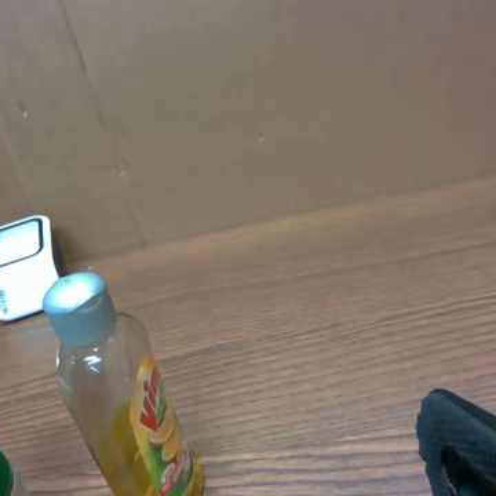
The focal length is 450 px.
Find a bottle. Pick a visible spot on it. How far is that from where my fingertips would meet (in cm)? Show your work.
Where the fingertips would meet: at (204, 410), depth ≈ 9.5 cm
Bottle: at (116, 398), depth ≈ 22.1 cm
Forward = object depth − fingertip depth = 22.1 − 9.5 = 12.6 cm
Right of the fingertips ≈ -4.4 cm
Down from the fingertips ≈ 4.1 cm
Total distance = √(forward² + right² + down²) = √(12.6² + (-4.4)² + 4.1²) = 14.0 cm
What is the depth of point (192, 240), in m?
0.635
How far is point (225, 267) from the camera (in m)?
0.537
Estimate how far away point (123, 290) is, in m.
0.554
